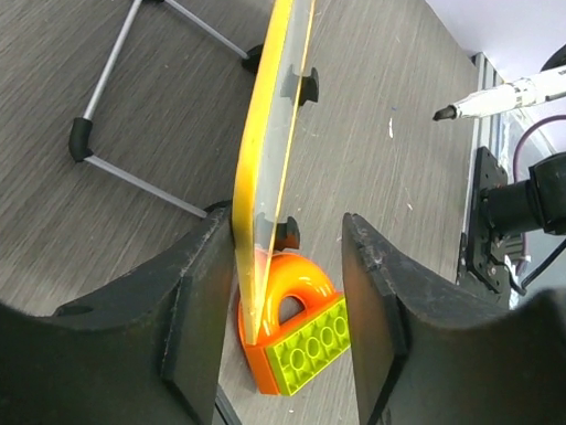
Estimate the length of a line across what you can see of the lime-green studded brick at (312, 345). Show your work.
True size ≈ 3.2 cm
Edge pixels: (300, 327), (326, 367)
Size in pixels = √((326 - 300)² + (367 - 327)²) = 48 px
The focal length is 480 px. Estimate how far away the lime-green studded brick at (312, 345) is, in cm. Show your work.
Distance from the camera = focal length · true size / size in pixels = 480 · 3.2 / 48 = 32.0 cm
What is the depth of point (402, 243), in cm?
47.7
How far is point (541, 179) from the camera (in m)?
0.543
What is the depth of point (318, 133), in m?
0.441
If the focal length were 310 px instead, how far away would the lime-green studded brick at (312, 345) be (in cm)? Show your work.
Distance from the camera = focal length · true size / size in pixels = 310 · 3.2 / 48 = 20.7 cm
